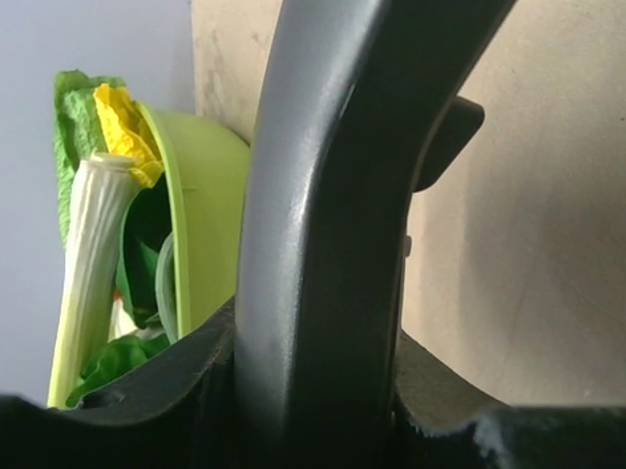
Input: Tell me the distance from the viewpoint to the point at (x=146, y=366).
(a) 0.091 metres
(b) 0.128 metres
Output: a
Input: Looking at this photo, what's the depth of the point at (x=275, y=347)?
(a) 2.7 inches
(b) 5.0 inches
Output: a
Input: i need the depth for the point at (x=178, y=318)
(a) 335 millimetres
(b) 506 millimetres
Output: a
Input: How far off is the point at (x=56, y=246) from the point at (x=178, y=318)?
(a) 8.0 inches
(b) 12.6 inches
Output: b
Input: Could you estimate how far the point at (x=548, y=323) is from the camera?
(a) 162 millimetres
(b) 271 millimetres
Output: a
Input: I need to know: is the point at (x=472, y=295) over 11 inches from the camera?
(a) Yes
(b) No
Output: b
